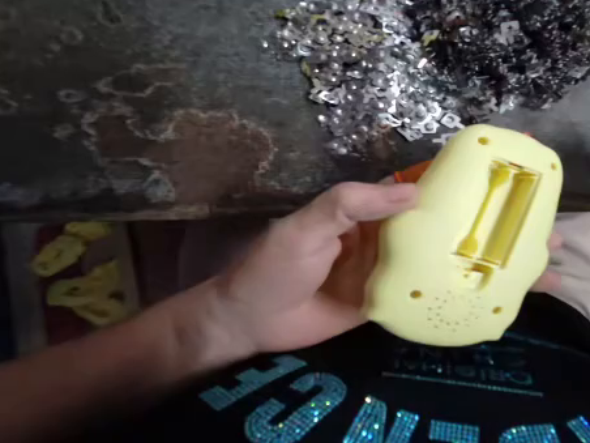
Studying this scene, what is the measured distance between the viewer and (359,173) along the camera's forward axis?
9.14 inches

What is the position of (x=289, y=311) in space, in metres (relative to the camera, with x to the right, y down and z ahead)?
(0.000, 0.051, 0.200)

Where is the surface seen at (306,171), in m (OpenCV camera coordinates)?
(0.006, -0.036, 0.238)

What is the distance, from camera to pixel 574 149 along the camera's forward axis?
0.201 meters

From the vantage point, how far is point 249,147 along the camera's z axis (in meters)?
0.246

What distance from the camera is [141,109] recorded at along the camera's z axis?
260mm

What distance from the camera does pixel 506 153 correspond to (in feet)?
0.492

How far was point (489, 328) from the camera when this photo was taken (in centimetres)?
16.2

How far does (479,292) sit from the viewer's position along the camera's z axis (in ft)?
0.510

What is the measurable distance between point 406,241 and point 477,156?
0.169ft

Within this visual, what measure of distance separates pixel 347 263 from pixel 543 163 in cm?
10.5

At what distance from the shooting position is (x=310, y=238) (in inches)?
6.51

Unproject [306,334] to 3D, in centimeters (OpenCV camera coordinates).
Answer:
(0.7, 6.7, 21.0)

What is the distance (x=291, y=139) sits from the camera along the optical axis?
23.9 cm

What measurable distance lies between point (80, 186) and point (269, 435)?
19.1 centimetres

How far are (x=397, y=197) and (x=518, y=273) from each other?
6.5cm
